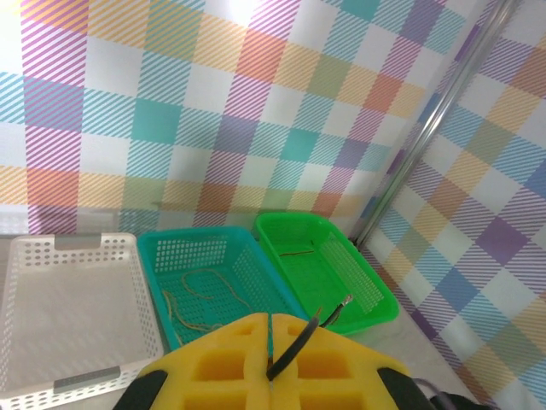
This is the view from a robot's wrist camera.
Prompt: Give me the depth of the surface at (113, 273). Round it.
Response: 70 centimeters

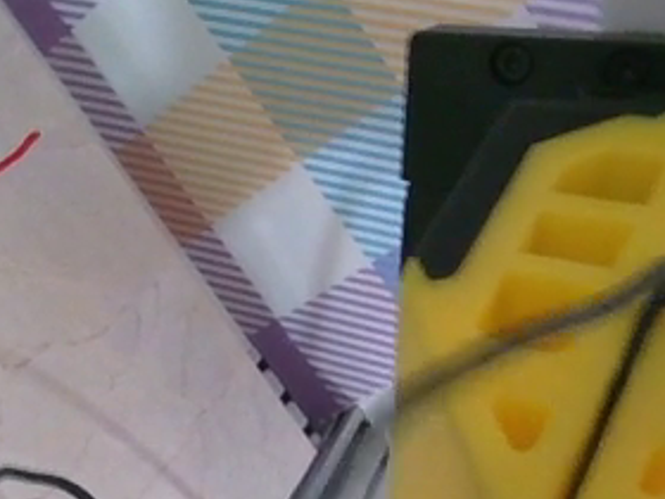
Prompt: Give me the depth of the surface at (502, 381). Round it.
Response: 9 centimeters

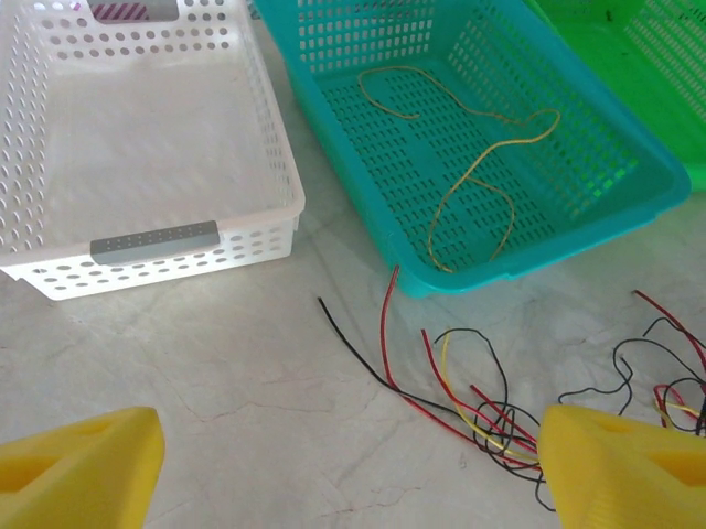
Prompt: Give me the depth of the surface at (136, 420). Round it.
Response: 8 centimeters

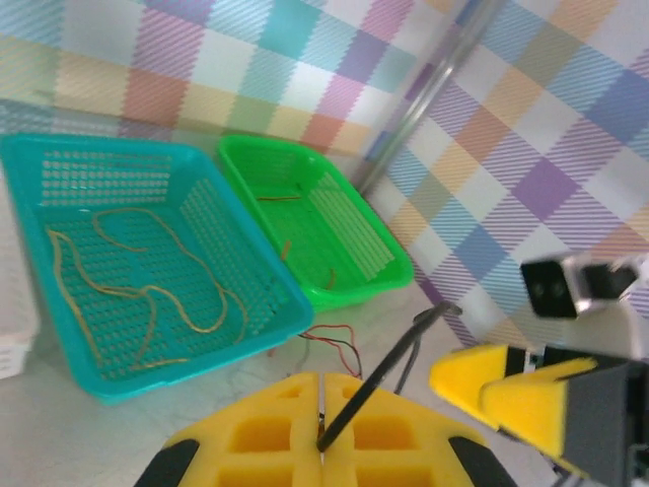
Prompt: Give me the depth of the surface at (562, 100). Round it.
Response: 71 centimeters

